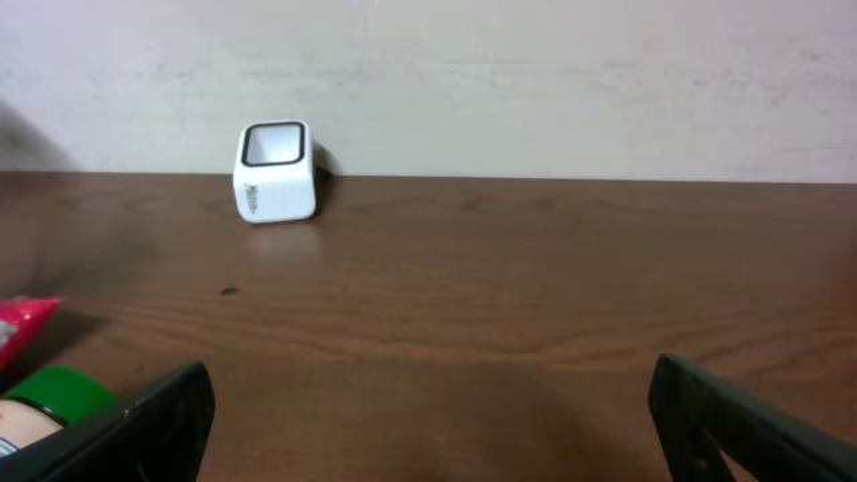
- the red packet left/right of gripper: Left.
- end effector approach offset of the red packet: 19.1 centimetres.
